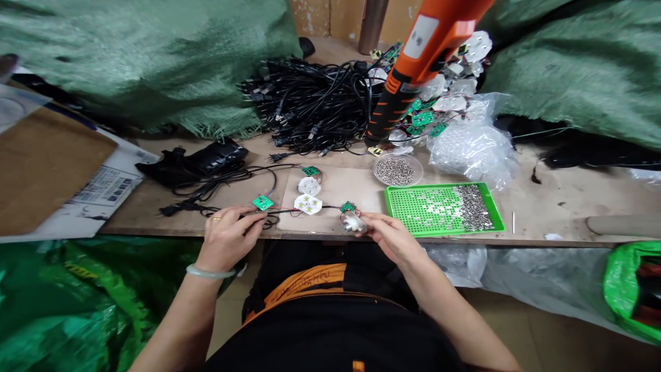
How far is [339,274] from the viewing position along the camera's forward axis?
349 millimetres

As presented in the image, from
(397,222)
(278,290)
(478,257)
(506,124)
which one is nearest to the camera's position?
(397,222)

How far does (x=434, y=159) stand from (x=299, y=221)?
1.207 ft

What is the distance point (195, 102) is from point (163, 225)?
0.344 metres

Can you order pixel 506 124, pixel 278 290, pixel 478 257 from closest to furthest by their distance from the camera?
pixel 278 290 < pixel 506 124 < pixel 478 257

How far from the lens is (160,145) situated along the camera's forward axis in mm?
438

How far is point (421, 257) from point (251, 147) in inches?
19.03

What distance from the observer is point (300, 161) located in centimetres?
43.4

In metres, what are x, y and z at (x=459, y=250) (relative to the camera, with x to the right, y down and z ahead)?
(0.545, 0.361, 0.663)

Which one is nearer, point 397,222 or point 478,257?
point 397,222

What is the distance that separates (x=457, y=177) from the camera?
1.340 feet

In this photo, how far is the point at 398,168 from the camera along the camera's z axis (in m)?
0.400

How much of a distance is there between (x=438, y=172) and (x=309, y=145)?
1.097 ft

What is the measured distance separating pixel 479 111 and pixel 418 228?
0.368 meters

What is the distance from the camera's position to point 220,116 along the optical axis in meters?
0.387

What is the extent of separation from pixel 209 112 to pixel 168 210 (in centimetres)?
28.9

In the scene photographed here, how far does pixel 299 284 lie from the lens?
1.129ft

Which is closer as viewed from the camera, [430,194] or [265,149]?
[430,194]

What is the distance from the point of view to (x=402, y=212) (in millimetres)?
375

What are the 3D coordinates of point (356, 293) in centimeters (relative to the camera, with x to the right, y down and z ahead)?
(4.5, 24.3, 28.0)

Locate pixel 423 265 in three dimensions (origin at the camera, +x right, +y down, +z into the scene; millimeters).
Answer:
(146, 165, 249)

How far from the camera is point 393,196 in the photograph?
1.279 ft

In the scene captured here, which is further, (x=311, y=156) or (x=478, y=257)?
(x=478, y=257)
